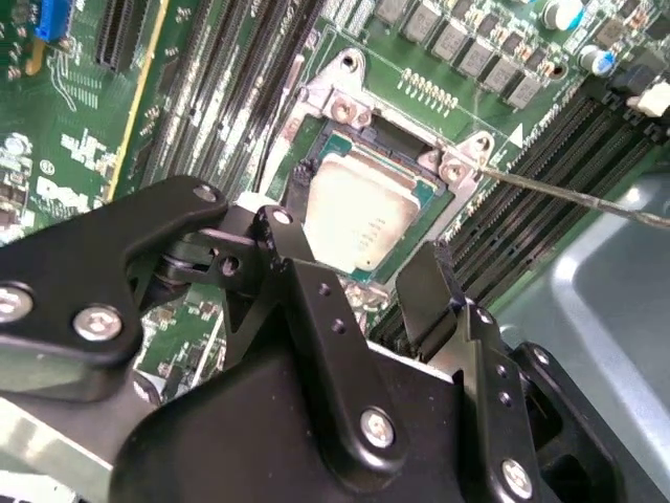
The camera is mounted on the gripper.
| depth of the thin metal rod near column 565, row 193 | 115 millimetres |
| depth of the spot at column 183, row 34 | 122 millimetres |
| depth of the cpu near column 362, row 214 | 160 millimetres |
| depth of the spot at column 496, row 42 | 131 millimetres |
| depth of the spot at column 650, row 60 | 130 millimetres |
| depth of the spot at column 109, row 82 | 139 millimetres |
